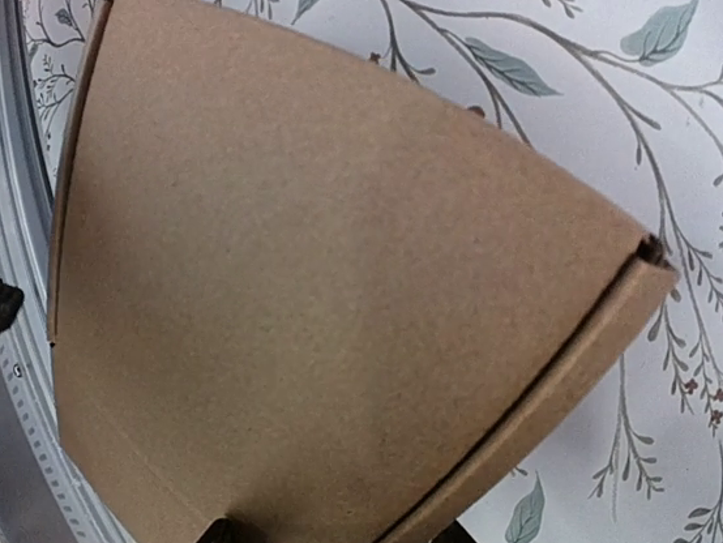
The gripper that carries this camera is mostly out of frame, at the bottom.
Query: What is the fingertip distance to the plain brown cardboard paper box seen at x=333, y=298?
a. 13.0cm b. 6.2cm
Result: b
